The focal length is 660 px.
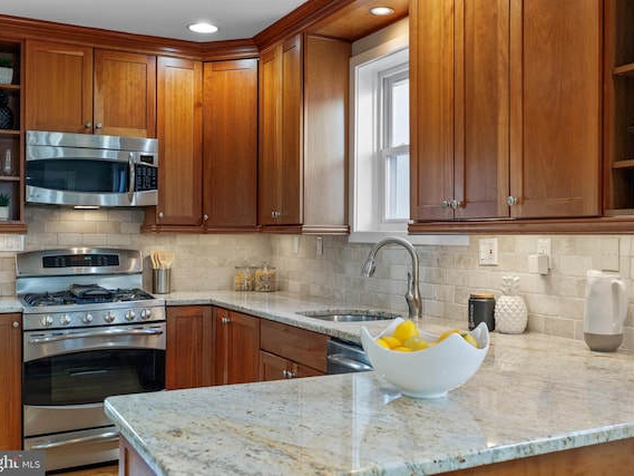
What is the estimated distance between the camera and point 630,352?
218 cm

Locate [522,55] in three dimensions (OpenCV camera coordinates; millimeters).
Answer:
(698, -622, 2233)

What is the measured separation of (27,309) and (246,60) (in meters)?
2.01

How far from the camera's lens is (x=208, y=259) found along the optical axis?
15.3 feet

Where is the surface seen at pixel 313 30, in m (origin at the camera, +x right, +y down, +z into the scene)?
(-0.02, -1.14, 3.63)

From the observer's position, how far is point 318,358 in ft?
9.57

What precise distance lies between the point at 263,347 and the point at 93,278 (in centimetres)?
147

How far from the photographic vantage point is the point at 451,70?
256 centimetres

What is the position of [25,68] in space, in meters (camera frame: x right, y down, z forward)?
(-1.70, -0.98, 3.85)

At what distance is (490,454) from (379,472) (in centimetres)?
24

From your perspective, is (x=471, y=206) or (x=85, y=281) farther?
(x=85, y=281)

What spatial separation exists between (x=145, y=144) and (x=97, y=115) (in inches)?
12.8

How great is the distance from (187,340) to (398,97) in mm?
1886

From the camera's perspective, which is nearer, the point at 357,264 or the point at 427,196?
the point at 427,196

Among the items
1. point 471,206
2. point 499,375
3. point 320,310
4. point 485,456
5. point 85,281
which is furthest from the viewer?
point 85,281

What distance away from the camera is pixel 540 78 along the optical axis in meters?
2.16

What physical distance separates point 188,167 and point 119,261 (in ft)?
2.51

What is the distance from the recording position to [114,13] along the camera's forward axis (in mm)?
3714

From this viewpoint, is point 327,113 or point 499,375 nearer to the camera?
point 499,375

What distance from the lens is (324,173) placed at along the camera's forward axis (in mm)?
3734

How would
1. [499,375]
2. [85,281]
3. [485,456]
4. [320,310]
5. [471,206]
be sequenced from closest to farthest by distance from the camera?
[485,456] < [499,375] < [471,206] < [320,310] < [85,281]

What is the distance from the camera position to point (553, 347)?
2.30 metres

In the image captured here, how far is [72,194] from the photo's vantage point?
3.91m
